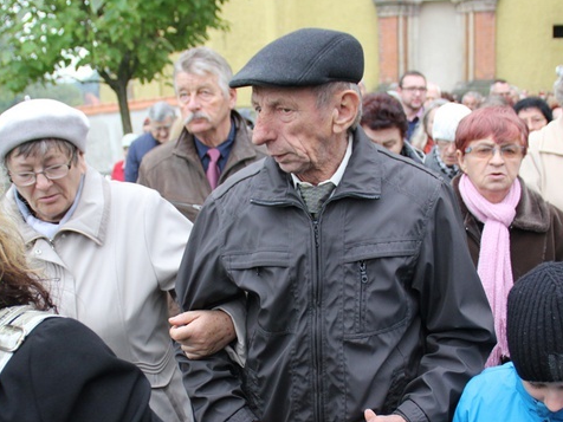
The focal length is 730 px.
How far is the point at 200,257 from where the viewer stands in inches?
87.8

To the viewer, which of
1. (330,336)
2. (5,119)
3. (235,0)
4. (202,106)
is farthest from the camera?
(235,0)

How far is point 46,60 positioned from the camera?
7574 millimetres

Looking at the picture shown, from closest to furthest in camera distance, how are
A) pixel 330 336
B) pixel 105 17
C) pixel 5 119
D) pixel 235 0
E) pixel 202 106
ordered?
1. pixel 330 336
2. pixel 5 119
3. pixel 202 106
4. pixel 105 17
5. pixel 235 0

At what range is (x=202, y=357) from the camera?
2.23m

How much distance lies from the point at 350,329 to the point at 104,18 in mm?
5935

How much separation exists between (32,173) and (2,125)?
0.18 metres

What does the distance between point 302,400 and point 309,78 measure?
3.00 feet

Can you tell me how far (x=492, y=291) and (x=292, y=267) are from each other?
1.12 metres

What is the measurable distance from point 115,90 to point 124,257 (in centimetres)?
664

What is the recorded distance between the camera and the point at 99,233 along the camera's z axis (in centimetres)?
244

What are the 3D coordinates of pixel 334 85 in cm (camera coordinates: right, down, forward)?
(15, -37, 216)

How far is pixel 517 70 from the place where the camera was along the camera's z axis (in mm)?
20391

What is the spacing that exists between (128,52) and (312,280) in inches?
262

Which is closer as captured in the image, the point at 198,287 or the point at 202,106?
the point at 198,287

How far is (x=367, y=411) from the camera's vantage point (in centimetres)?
197

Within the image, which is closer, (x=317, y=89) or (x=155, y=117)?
(x=317, y=89)

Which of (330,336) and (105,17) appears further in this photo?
(105,17)

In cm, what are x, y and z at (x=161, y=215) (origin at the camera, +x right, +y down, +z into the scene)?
(-43, 2, 259)

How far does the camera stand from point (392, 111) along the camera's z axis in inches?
159

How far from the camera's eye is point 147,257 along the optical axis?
98.3 inches

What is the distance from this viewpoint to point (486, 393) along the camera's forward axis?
2065 mm

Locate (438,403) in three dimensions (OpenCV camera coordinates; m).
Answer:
(0.43, 0.53, 2.02)
